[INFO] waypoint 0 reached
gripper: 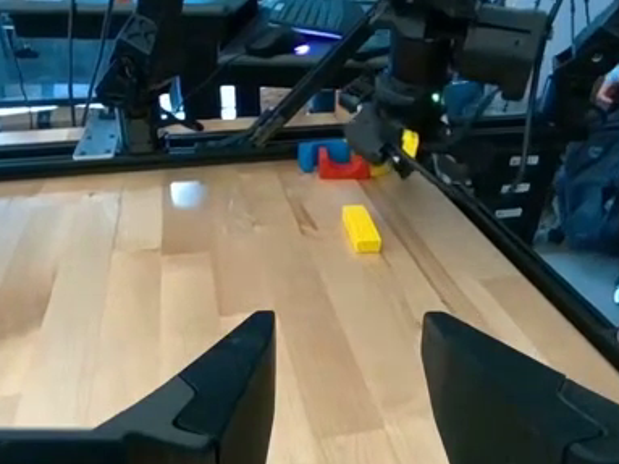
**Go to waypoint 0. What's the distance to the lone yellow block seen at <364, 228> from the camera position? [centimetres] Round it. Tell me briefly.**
Somewhere near 53 cm.

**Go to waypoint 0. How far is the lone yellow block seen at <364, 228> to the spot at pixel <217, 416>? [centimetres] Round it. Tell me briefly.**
About 47 cm.

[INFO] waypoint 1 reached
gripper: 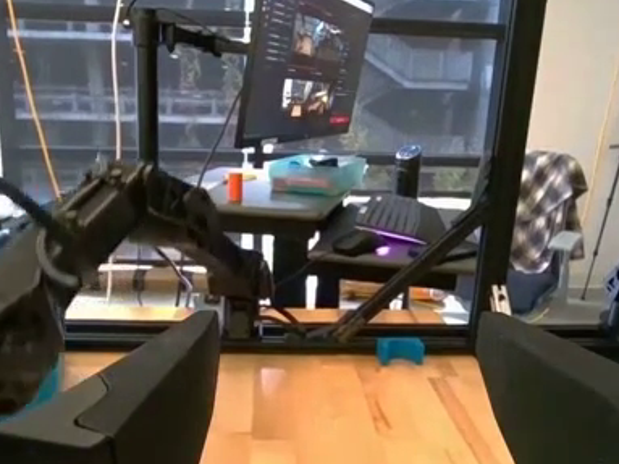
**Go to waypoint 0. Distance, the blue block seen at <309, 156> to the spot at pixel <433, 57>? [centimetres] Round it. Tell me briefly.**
Roughly 22 cm.

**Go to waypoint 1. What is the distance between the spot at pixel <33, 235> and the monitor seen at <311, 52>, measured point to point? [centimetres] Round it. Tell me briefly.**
Around 101 cm.

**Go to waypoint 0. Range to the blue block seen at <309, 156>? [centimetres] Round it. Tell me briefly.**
Around 67 cm.

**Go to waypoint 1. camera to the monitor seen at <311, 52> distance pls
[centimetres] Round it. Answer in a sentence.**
I'd say 122 cm.

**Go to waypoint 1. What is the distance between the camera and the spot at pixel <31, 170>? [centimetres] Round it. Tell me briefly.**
Looks like 332 cm.

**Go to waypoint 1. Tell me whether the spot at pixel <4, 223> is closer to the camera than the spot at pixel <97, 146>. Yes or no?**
Yes.

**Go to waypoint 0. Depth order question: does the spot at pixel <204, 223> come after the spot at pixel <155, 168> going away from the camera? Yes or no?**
No.

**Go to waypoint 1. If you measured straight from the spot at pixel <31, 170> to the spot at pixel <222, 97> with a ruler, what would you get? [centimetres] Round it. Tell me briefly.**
approx 135 cm

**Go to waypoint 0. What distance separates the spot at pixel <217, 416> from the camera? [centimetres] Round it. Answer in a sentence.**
That's 6 cm.

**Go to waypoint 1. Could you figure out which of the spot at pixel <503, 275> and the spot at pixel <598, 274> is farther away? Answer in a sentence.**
The farther one is the spot at pixel <598, 274>.

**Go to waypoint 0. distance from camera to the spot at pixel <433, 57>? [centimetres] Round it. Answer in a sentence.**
I'd say 49 cm.

